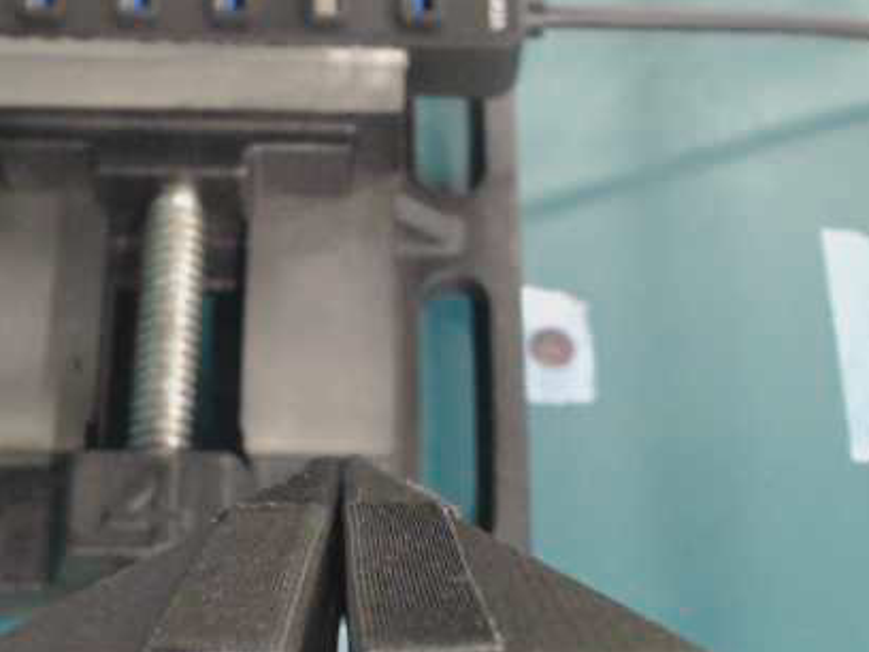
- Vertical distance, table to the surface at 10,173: 3.4 centimetres
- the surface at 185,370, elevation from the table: 4.0 centimetres
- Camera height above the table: 29.4 centimetres
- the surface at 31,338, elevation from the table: 2.8 centimetres
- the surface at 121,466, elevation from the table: 5.0 centimetres
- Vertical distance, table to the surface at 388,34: 5.5 centimetres
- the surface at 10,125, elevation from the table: 4.7 centimetres
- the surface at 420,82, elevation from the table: 4.2 centimetres
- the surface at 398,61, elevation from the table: 5.4 centimetres
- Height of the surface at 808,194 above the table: 0.0 centimetres
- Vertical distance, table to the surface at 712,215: 0.0 centimetres
